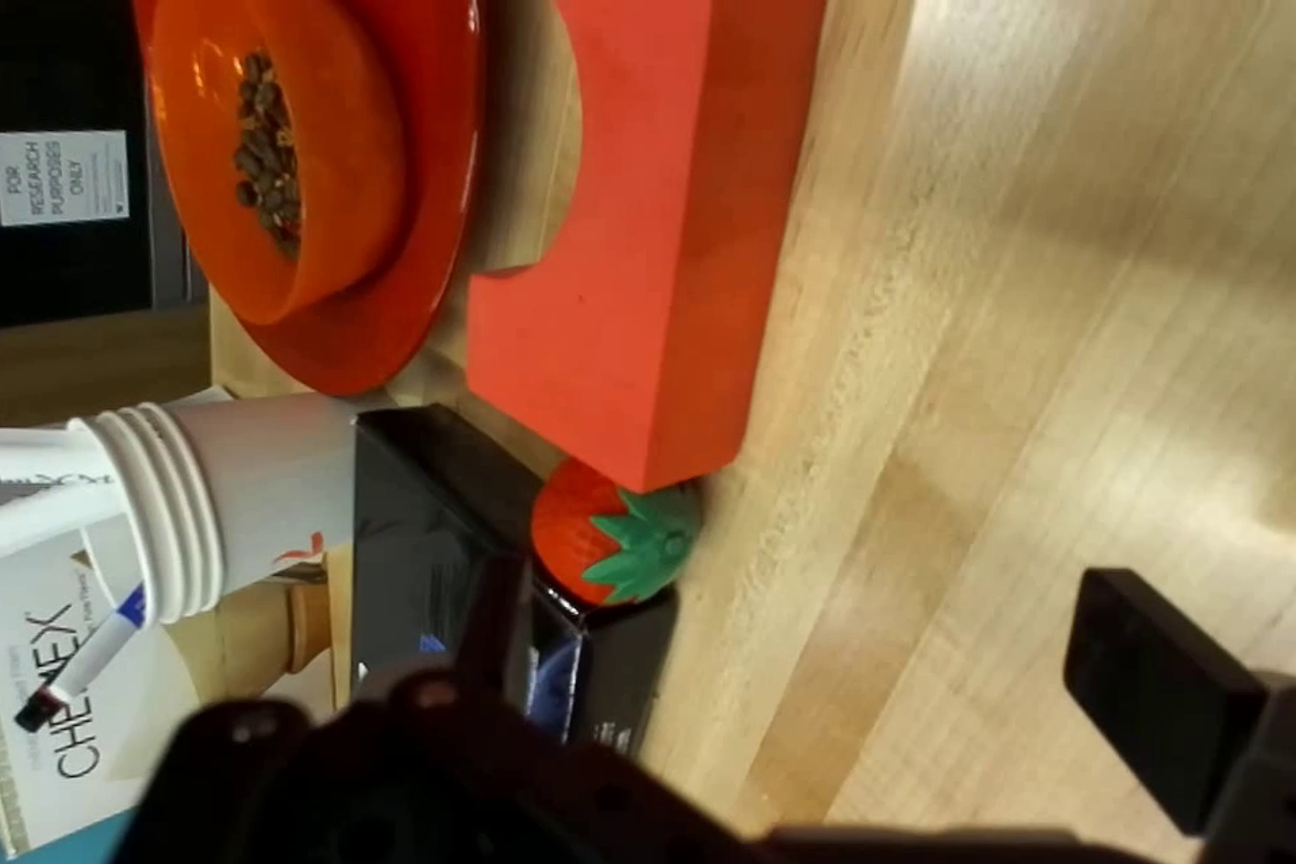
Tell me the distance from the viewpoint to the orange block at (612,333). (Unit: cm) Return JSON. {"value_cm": 24.3}
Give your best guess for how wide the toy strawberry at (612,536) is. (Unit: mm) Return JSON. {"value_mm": 45}
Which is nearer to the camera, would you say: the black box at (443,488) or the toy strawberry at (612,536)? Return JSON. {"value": "toy strawberry"}
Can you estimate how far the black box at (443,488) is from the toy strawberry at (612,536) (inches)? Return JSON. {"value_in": 3.5}
